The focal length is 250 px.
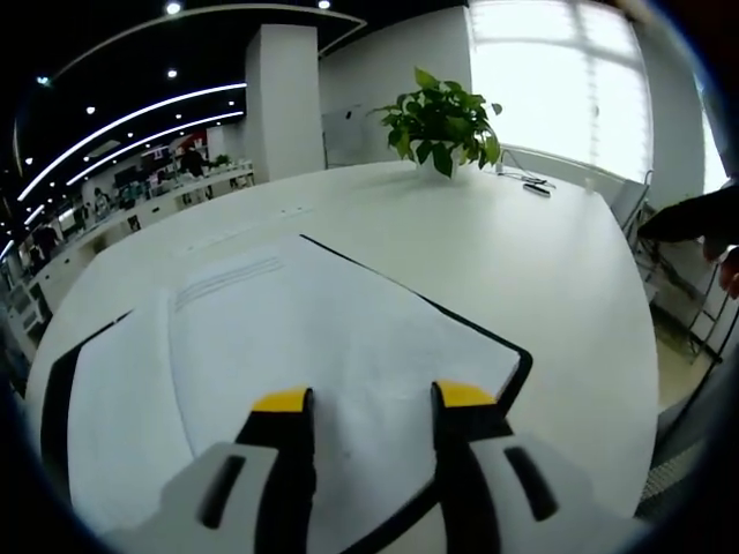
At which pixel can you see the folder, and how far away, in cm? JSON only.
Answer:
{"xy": [345, 313], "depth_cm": 17.6}

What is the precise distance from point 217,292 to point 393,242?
8.32 inches

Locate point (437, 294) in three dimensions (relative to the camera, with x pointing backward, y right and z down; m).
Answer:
(-0.207, 0.057, 0.016)

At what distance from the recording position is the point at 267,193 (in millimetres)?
674

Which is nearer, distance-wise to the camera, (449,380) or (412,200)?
(449,380)

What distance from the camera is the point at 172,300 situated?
0.636 ft

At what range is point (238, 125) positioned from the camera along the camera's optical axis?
16.098ft

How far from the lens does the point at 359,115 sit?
266.5cm

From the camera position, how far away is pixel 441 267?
0.807ft

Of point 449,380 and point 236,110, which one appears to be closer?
point 449,380

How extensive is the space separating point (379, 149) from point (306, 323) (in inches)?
119.15

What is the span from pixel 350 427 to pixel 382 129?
3083 mm

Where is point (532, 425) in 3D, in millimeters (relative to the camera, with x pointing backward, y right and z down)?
(-96, 91, 84)

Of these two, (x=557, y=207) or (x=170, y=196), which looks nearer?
(x=557, y=207)

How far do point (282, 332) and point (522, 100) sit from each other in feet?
8.04

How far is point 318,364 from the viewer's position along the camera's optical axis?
13.6cm

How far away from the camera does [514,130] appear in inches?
63.59

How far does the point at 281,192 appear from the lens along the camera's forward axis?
0.66m
